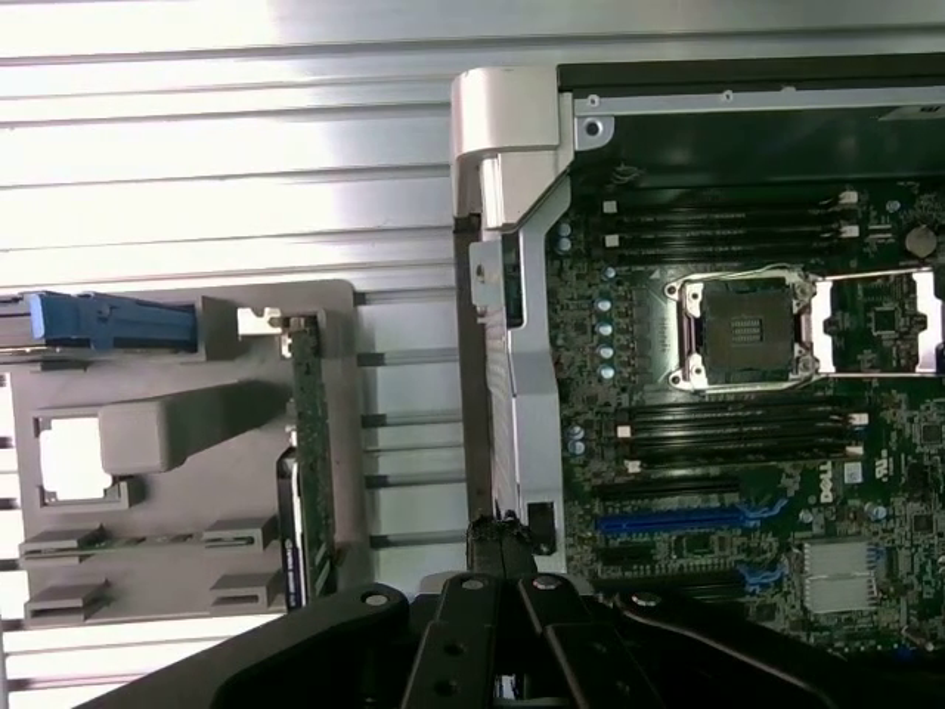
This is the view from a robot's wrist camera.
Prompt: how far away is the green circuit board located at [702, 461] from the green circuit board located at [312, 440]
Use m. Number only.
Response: 0.237

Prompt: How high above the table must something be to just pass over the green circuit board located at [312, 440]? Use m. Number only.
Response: 0.077

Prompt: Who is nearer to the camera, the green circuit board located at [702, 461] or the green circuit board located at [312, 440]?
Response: green circuit board located at [312, 440]

